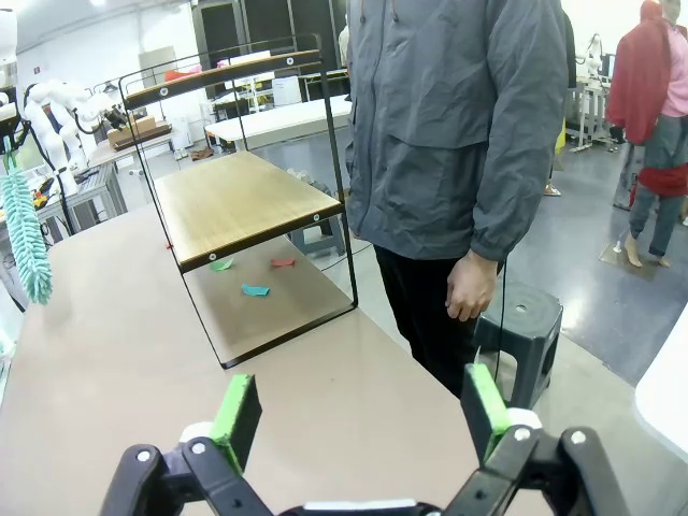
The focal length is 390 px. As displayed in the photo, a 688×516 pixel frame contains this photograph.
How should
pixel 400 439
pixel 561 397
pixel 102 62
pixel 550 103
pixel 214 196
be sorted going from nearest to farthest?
1. pixel 400 439
2. pixel 550 103
3. pixel 214 196
4. pixel 561 397
5. pixel 102 62

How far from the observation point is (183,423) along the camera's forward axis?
405mm

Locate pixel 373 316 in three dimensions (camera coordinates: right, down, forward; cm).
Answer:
(14.2, 22.1, 179.5)

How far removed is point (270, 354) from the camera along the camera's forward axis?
0.492 m

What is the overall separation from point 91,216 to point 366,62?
2.644 metres

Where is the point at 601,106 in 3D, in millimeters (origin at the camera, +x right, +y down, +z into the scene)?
(2823, -1775, 3297)

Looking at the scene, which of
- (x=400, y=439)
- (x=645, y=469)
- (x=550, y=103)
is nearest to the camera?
(x=400, y=439)

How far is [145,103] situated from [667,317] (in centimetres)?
201.1

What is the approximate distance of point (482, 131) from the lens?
1.705 feet

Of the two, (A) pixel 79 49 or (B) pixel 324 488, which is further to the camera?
(A) pixel 79 49

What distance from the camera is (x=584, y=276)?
5.533 feet

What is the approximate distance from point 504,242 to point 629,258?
5.811 feet

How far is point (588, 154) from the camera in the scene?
322.5 cm

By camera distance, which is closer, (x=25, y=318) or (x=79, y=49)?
(x=25, y=318)

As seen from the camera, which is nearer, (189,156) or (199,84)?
(199,84)

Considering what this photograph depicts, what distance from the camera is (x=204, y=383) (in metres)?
0.456

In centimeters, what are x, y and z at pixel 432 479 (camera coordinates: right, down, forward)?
(8.4, 19.7, 31.9)

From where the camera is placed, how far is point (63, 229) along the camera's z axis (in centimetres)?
208.9

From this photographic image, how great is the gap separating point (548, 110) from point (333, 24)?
7.769 meters

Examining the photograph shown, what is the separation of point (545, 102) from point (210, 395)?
22.12 inches

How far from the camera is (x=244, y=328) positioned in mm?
541

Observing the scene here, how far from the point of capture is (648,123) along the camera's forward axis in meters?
1.327

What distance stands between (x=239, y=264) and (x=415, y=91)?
1.397ft
